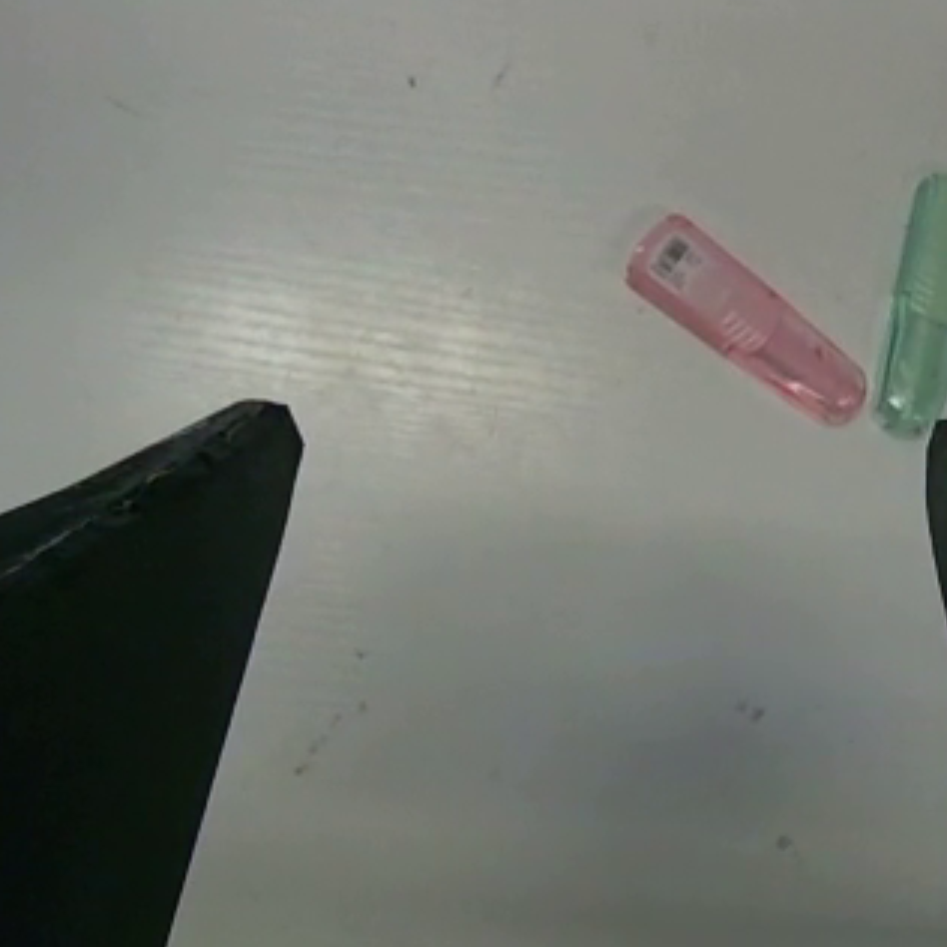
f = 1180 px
- Looking at this picture, how long is the pink marker @ (681, 268)? Report lengths in centimetres. Roughly is fine.
- Estimated 9 cm.
- What is the depth value of the pink marker @ (681, 268)? Report lengths in centimetres. Roughly is fine.
- Its depth is about 36 cm.
- how wide is the pink marker @ (681, 268), more than 4 cm?
- no
